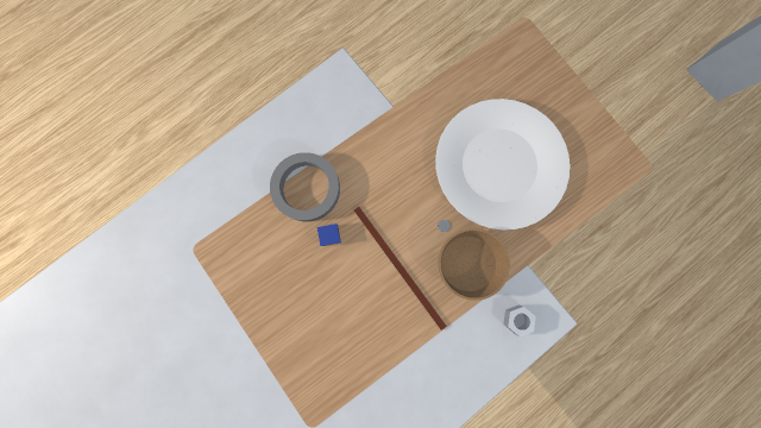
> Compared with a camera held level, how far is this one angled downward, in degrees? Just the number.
83
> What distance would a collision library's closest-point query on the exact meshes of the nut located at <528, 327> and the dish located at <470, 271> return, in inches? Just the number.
1.6
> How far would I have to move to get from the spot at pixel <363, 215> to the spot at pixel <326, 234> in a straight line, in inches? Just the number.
2.6
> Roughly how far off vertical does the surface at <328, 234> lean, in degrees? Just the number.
90
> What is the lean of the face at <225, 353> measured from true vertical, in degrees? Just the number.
90
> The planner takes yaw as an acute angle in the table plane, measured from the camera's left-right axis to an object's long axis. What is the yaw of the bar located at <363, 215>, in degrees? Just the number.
54
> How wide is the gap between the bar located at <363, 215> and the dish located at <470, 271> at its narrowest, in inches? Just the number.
1.5
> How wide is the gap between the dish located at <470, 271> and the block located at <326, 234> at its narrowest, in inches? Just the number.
5.9
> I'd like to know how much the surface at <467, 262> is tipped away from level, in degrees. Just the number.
0
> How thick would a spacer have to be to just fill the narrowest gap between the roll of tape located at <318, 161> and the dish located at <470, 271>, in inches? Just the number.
6.9
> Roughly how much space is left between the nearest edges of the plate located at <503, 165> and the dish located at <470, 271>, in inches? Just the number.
0.5
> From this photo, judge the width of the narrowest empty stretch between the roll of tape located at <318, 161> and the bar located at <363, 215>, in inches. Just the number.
1.2
